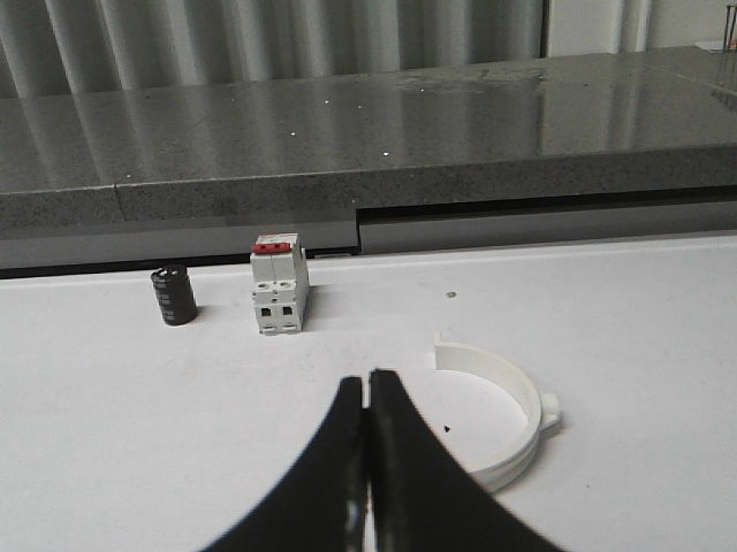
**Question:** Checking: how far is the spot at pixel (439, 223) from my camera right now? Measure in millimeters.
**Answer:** roughly 572 millimeters

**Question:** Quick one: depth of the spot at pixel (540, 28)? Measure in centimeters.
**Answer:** roughly 107.7 centimeters

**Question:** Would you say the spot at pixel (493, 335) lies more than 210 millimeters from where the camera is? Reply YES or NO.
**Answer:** YES

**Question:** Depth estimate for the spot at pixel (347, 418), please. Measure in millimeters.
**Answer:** roughly 93 millimeters

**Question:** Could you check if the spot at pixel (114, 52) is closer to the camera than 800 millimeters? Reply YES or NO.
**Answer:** NO

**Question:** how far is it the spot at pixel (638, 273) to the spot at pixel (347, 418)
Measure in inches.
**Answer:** roughly 19.5 inches

